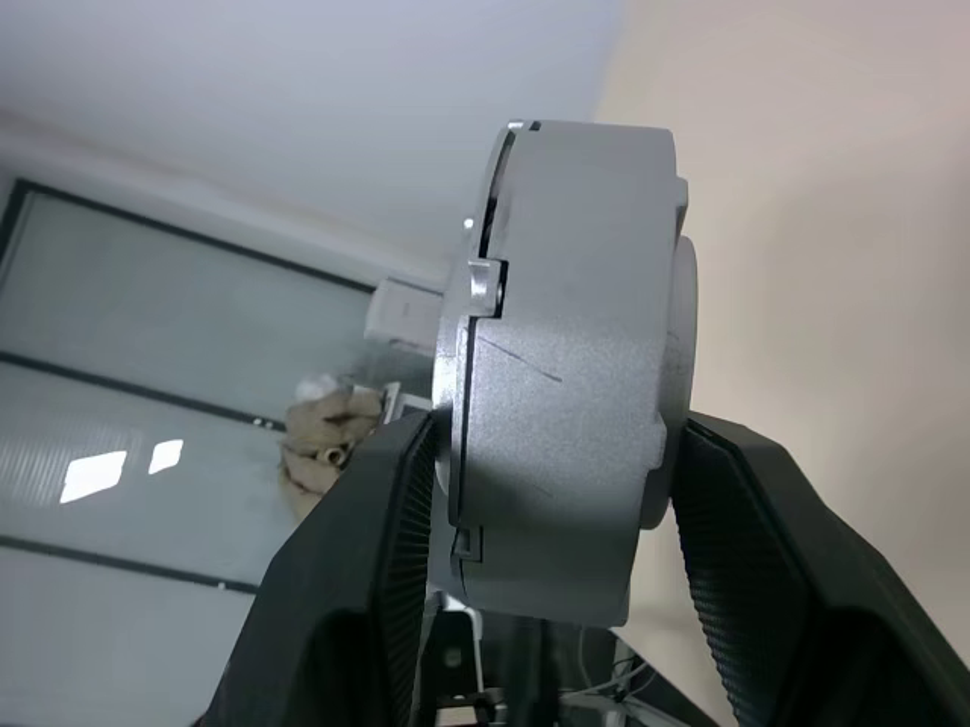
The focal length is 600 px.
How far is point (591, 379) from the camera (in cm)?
8.4
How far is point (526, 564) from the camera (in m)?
0.095
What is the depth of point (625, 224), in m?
0.091
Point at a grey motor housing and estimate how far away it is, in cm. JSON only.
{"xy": [564, 362], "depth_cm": 8.5}
